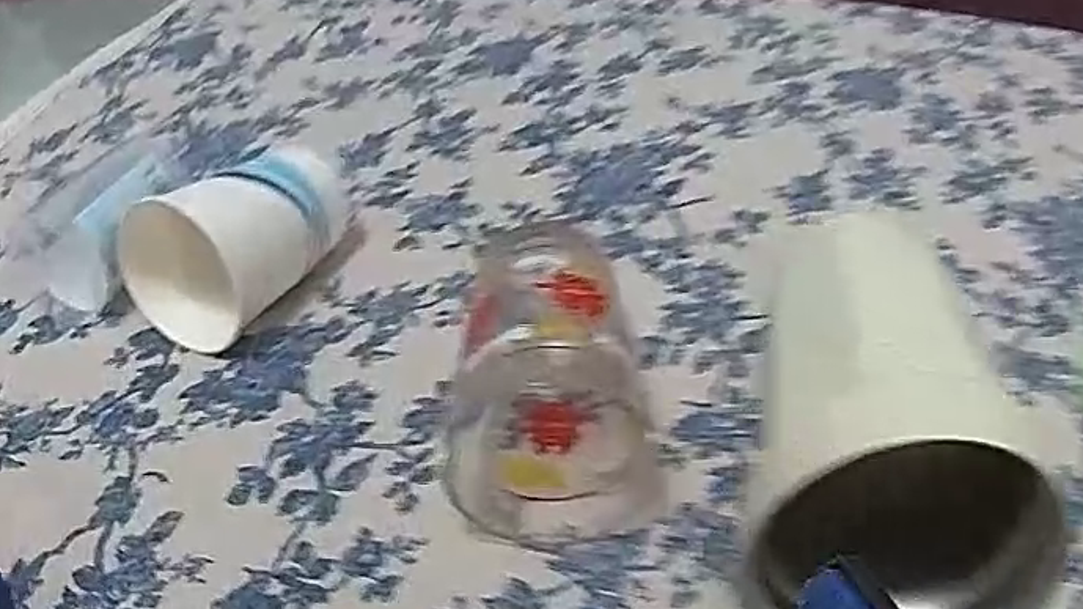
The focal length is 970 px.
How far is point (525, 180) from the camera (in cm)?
48.1
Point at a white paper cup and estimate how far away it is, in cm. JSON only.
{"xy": [206, 258], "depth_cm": 38.5}
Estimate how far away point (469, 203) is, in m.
0.47
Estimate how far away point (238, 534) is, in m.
0.32
